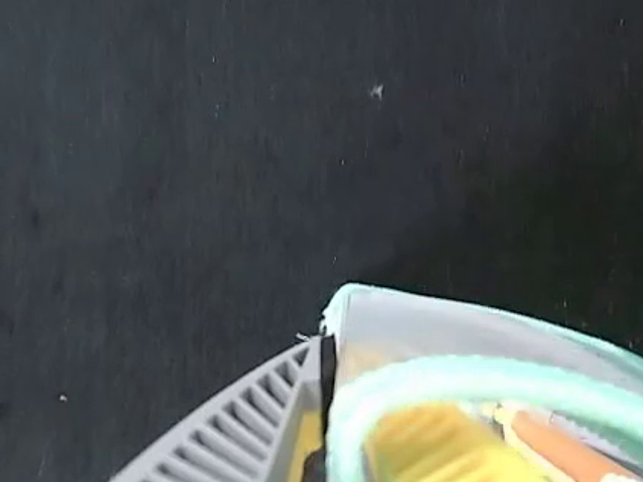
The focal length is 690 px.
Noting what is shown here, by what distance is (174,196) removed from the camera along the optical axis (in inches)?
7.20

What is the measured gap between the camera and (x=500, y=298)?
18.5cm

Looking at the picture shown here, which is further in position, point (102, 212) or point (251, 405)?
point (102, 212)

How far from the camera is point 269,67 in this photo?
175 mm

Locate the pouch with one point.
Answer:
[579, 394]

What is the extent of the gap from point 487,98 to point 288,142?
0.170 ft

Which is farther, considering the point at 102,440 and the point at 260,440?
the point at 102,440

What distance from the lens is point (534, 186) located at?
17.8 centimetres

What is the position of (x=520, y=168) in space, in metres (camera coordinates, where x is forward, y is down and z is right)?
(0.177, -0.019, 0.052)

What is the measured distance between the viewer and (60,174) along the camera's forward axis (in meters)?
0.184

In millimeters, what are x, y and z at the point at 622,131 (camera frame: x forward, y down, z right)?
(173, -28, 77)

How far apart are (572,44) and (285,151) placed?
77 mm

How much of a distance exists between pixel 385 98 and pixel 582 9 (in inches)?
2.08

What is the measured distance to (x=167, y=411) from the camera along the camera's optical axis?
0.197 m

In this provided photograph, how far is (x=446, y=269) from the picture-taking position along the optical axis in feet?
0.601

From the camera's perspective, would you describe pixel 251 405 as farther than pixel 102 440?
No

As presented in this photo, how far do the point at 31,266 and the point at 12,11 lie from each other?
65 millimetres

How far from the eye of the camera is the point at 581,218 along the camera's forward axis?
0.587 feet
